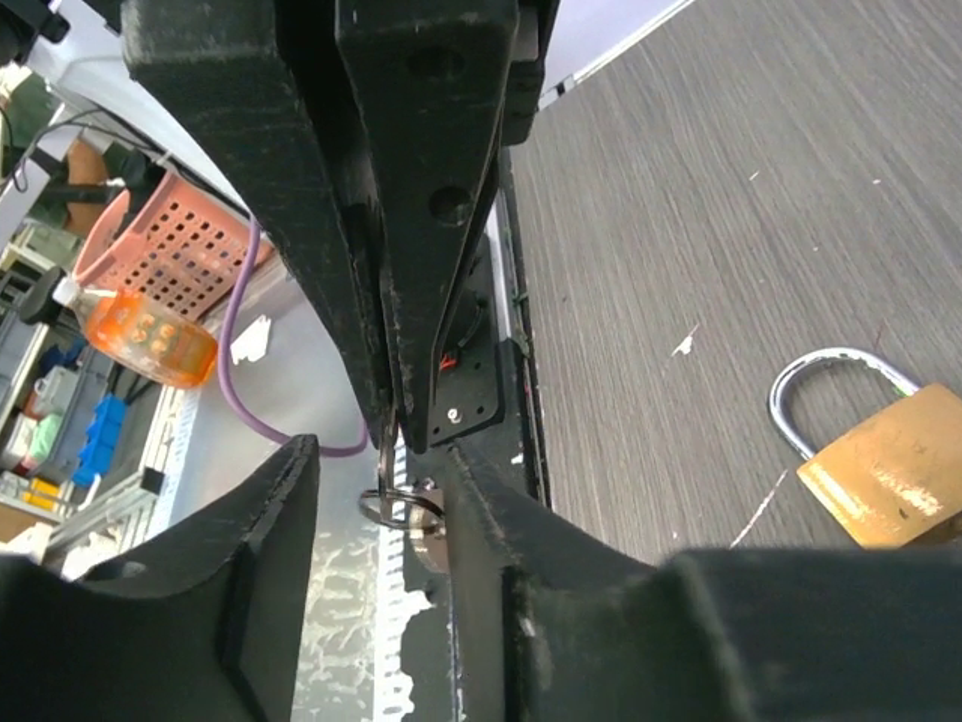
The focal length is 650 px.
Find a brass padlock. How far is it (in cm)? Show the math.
Location: (922, 470)
Opposite edges: (839, 521), (941, 385)
Size in the image = sqrt((941 - 839)^2 + (521 - 385)^2) = 170 px
True size ≈ 7.0 cm
Distance = focal length * true size / size in the image = 650 * 7.0 / 170 = 26.8 cm
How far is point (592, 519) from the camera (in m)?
0.367
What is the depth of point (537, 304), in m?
0.486
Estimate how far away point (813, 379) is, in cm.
31.9
